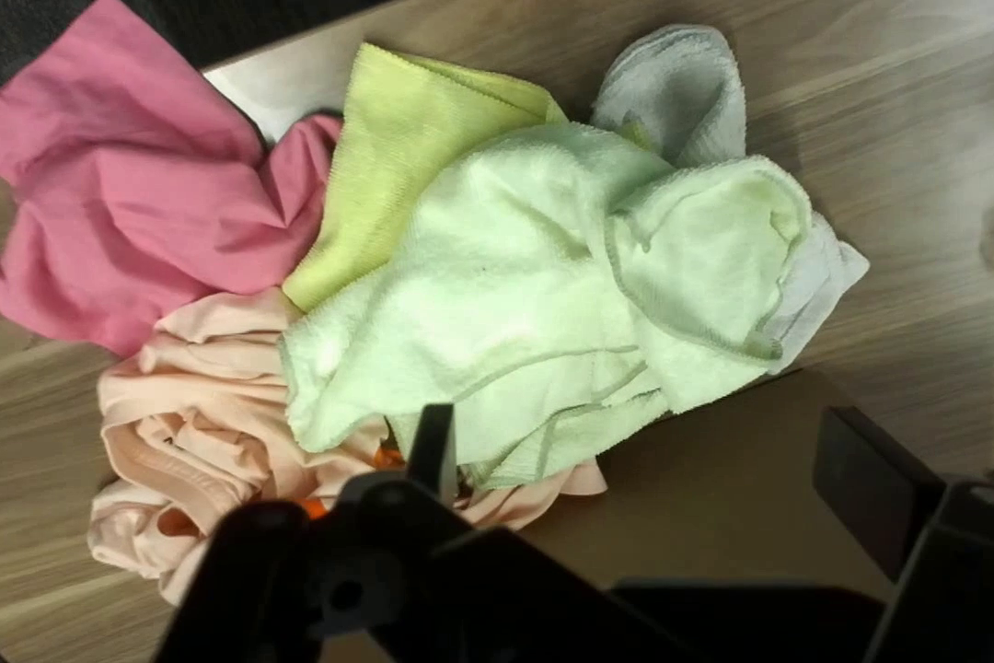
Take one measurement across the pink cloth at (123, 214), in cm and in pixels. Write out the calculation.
Real size ≈ 16.1 cm
Endpoints: (57, 338), (199, 75)
Size in pixels = sqrt((199 - 57)^2 + (338 - 75)^2) = 299 px
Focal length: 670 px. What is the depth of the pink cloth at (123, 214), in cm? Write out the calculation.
Distance from the camera = focal length * real size / size in pixels = 670 * 16.1 / 299 = 36.1 cm
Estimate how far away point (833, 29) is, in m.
0.366
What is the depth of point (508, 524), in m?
0.419
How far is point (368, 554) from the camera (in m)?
0.110
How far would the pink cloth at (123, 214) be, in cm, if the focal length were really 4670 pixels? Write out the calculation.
Distance from the camera = focal length * real size / size in pixels = 4670 * 16.1 / 299 = 251.5 cm
